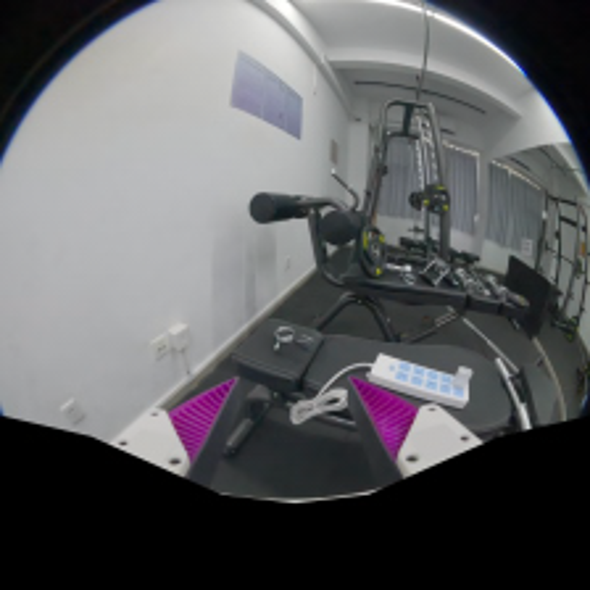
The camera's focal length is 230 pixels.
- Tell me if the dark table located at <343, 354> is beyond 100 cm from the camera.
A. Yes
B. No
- B. No
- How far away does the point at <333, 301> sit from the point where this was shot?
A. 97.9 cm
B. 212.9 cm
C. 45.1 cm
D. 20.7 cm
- B. 212.9 cm
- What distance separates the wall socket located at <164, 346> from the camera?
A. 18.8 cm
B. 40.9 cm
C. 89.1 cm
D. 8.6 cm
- C. 89.1 cm
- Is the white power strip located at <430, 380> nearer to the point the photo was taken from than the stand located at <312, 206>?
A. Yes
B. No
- A. Yes
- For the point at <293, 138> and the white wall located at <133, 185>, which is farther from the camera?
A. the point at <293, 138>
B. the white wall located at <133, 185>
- A. the point at <293, 138>
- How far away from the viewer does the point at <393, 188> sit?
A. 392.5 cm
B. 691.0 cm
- A. 392.5 cm
